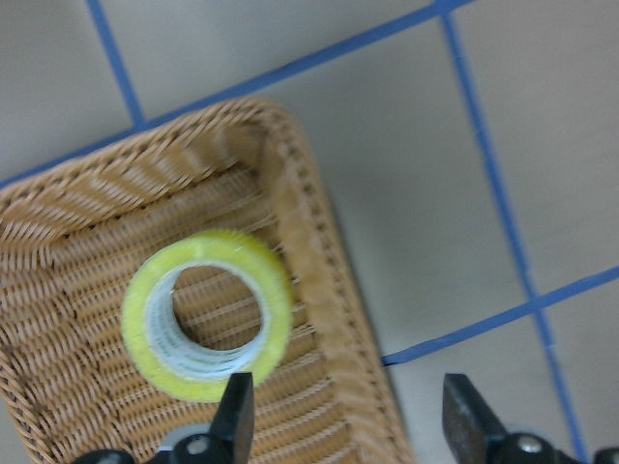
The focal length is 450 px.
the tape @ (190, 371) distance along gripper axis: 15.9 centimeters.
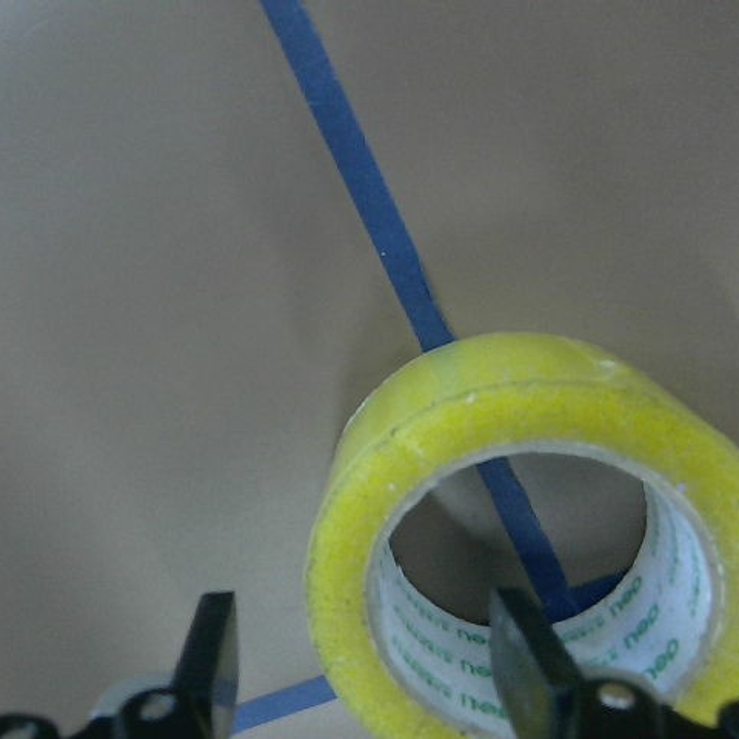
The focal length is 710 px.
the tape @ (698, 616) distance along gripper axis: 0.8 centimeters.
